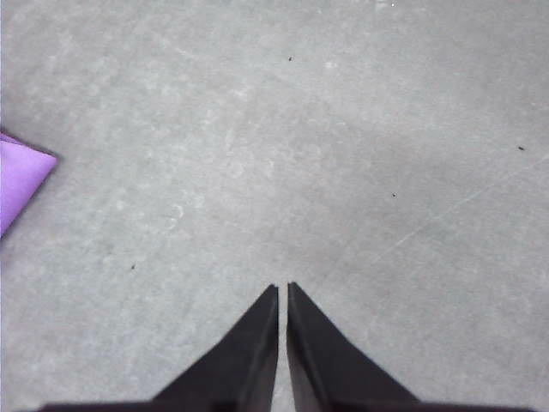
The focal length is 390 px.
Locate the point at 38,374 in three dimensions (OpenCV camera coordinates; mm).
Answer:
(-185, 129, 294)

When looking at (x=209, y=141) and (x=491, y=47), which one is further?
(x=491, y=47)

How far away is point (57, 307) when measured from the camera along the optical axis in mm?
309

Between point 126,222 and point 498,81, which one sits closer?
point 126,222

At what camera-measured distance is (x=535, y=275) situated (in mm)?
309

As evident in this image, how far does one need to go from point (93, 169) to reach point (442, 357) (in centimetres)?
32.6

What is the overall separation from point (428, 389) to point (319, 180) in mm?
181

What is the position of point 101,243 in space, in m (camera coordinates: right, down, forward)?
(-0.150, 0.032, 0.324)

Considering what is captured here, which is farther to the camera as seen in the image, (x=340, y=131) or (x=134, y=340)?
(x=340, y=131)

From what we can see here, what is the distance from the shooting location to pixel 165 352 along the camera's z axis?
0.297 metres

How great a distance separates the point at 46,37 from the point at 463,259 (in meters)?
0.447

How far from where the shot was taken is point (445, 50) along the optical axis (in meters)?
0.378

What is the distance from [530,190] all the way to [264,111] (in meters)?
0.241

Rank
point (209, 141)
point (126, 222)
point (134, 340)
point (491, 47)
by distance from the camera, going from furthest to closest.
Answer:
point (491, 47) > point (209, 141) > point (126, 222) > point (134, 340)

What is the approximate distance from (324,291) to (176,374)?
128mm

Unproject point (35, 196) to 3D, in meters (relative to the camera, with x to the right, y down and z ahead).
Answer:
(-0.214, -0.008, 0.338)

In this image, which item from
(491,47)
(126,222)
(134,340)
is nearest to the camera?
(134,340)

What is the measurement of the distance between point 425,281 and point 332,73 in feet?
0.682

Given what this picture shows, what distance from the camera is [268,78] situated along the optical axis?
37.2cm

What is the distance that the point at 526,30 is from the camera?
384mm

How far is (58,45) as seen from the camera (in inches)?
15.33

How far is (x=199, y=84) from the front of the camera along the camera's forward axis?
37.2 centimetres

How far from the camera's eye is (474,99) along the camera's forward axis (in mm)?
361
